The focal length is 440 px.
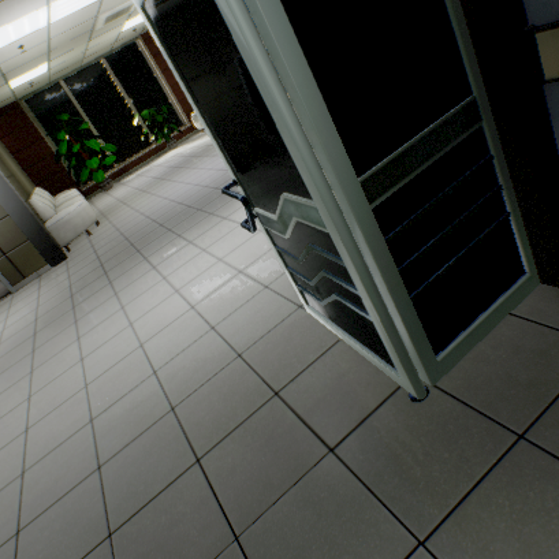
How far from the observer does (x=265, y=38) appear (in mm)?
1268

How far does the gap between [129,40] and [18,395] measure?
11.9 meters

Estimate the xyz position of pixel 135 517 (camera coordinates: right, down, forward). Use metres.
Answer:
(-0.68, 1.10, 2.10)

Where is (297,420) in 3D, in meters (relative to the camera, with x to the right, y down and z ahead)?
(0.08, 0.65, 2.13)

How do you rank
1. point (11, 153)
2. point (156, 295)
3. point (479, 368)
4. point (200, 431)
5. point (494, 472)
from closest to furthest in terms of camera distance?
point (494, 472) < point (479, 368) < point (200, 431) < point (156, 295) < point (11, 153)

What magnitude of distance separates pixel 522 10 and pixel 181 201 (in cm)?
603

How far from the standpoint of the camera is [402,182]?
1.62m

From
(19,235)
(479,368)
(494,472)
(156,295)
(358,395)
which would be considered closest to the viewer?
(494,472)

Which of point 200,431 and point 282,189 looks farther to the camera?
point 200,431

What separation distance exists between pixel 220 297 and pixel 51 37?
6959 mm

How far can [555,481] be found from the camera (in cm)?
146

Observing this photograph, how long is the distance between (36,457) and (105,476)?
0.81 metres

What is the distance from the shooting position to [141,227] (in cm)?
674

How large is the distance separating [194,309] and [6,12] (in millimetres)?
4853

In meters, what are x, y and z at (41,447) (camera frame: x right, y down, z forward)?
(-1.60, 1.12, 2.95)

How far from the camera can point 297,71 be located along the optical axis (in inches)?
51.1

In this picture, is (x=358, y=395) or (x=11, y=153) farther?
(x=11, y=153)

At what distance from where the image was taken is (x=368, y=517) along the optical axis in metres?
1.63

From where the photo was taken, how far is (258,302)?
10.4 ft

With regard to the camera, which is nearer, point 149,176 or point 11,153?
point 149,176

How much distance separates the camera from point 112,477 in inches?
94.1

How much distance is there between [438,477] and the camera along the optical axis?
1626mm

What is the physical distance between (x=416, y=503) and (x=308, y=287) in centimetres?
117
